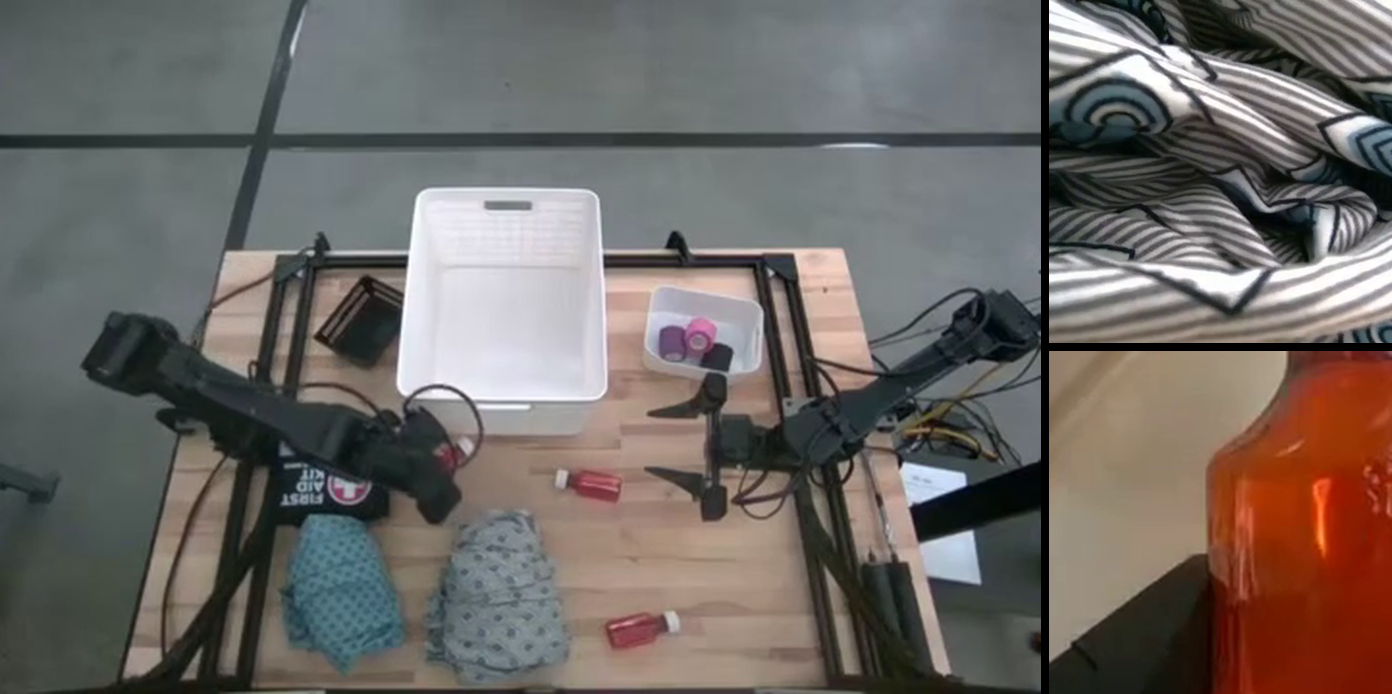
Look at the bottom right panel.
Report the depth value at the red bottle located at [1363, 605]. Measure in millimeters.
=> Maybe 81 millimeters.
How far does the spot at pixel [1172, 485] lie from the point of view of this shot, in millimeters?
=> Maybe 179 millimeters.
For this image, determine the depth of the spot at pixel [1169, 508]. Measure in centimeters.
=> Around 17.9 centimeters.
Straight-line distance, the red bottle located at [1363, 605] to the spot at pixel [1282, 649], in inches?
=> I get 0.4 inches.
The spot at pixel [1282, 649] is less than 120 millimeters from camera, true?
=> Yep.
